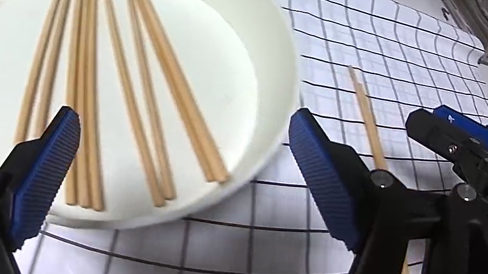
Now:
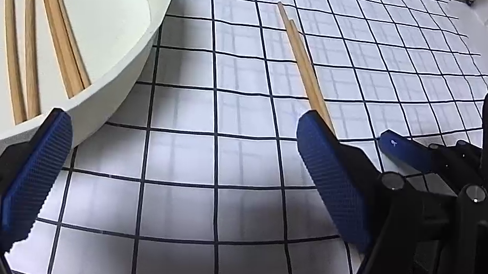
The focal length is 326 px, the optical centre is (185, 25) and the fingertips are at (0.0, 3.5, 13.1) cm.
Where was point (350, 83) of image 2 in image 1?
[402, 142]
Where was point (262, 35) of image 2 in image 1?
[337, 97]
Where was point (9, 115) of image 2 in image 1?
[136, 166]
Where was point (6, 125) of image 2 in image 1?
[135, 176]
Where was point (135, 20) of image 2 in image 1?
[244, 82]
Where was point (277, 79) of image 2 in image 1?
[349, 138]
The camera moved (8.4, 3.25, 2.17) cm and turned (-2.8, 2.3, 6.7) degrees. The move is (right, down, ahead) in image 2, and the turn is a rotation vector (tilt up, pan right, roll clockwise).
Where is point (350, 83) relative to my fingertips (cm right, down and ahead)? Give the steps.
Same point in image 1: (402, 142)
Lens distortion: too large to triangulate
Estimated depth: about 27.5 cm
Right of the camera: about 15.5 cm
Down from the camera: about 5.4 cm
Offset = (right, down, depth) - fingertips = (15.5, 5.4, 27.5) - (0.0, 3.5, 13.1) = (15.5, 1.9, 14.4) cm
Between the fingers? no
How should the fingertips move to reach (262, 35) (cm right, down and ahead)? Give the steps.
Same point in image 1: (337, 97)
Lens distortion: too large to triangulate
Estimated depth: about 30.4 cm
Right of the camera = (x - centre x) * depth / focal length = (262 - 185) * 30.4 / 326 = 7.2 cm
Down from the camera = (y - centre y) * depth / focal length = (35 - 25) * 30.4 / 326 = 0.9 cm
Offset = (right, down, depth) - fingertips = (7.2, 0.9, 30.4) - (0.0, 3.5, 13.1) = (7.2, -2.6, 17.3) cm
Between the fingers? no
